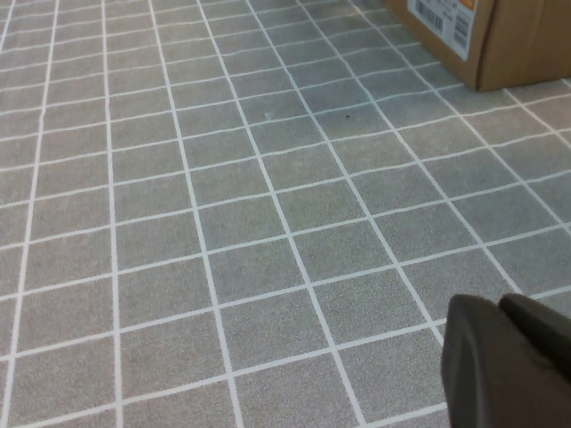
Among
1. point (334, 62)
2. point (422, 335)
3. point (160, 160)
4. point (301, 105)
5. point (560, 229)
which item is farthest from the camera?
point (334, 62)

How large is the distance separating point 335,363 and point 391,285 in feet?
0.176

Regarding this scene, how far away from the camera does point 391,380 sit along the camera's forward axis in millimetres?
235

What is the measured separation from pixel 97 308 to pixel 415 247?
0.168 metres

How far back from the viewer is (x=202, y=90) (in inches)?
16.89

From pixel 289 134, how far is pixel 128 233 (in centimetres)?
13.3

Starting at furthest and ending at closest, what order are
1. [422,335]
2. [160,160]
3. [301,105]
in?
1. [301,105]
2. [160,160]
3. [422,335]

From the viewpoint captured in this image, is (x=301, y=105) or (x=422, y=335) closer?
(x=422, y=335)

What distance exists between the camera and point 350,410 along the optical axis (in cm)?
22.6

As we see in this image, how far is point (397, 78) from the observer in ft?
1.395

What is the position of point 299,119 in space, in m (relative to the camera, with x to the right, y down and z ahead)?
(0.012, -0.077, 0.391)

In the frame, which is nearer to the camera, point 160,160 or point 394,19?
point 160,160

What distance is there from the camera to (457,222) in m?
0.304

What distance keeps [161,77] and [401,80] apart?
0.635ft

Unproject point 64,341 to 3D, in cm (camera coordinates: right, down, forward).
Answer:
(-10.4, 5.5, 26.0)

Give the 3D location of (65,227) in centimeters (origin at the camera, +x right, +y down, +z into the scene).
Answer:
(-12.7, 0.1, 31.9)

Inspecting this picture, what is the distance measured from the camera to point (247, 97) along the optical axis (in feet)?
1.371

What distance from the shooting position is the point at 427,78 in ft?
1.383

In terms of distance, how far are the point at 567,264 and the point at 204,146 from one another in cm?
23.2

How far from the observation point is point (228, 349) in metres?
0.251

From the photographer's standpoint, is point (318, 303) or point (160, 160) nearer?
point (318, 303)

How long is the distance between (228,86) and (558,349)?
1.239 feet

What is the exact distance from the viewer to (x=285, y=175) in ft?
1.128
